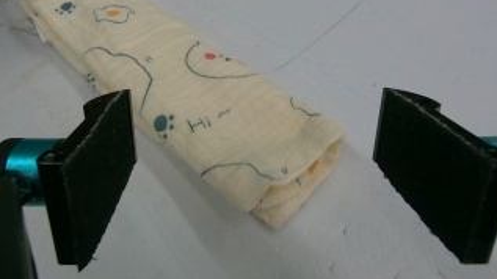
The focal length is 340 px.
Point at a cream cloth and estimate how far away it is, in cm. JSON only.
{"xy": [257, 143], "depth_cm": 18.0}
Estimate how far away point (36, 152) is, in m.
0.073
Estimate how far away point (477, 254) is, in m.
0.070
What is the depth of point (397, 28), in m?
0.250
